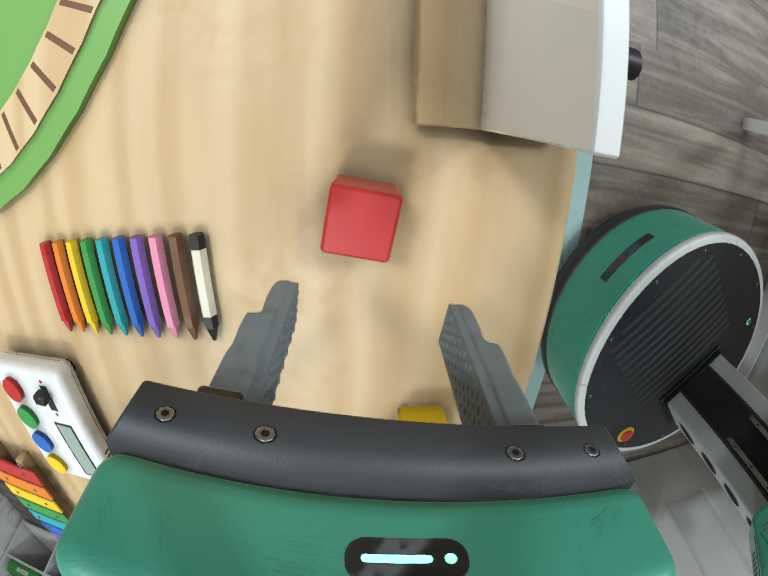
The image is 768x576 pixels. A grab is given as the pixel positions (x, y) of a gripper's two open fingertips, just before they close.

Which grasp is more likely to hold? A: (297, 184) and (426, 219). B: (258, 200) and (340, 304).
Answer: A

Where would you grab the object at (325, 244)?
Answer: [[311, 203], [410, 220]]

